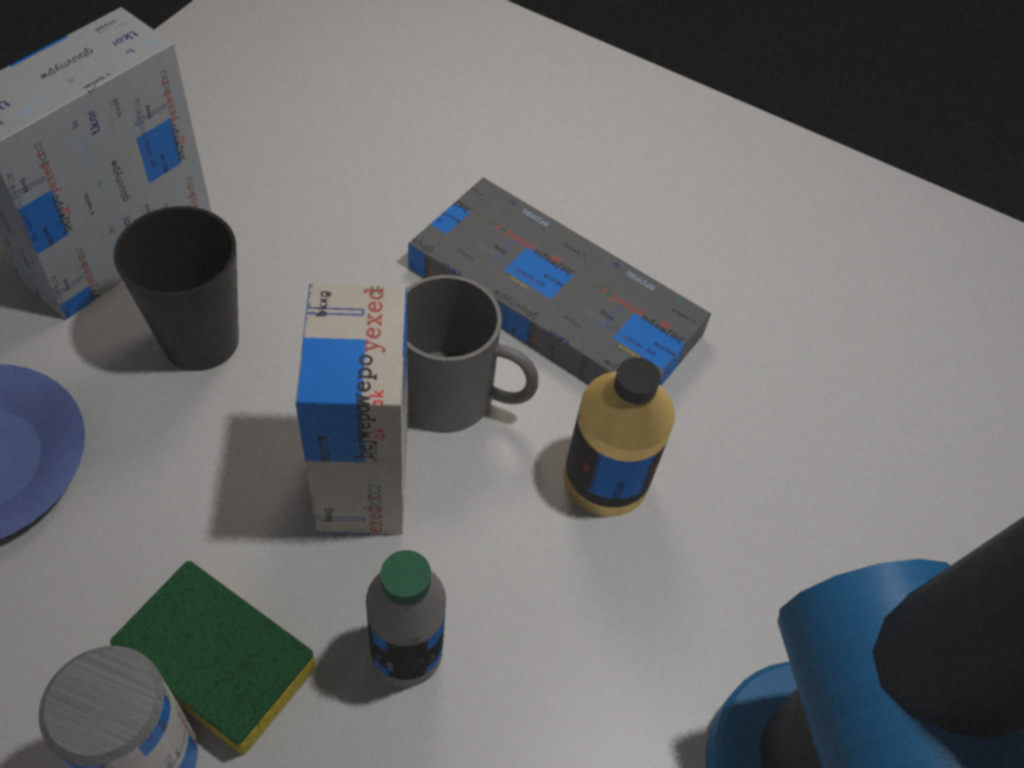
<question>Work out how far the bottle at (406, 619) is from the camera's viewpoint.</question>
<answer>0.626 m</answer>
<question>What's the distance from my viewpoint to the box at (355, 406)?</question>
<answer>0.629 m</answer>
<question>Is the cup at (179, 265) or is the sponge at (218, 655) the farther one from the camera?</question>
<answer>the cup</answer>
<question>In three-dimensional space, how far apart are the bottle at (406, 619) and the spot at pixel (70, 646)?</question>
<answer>0.253 m</answer>
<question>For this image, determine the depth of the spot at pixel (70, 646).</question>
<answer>0.707 m</answer>
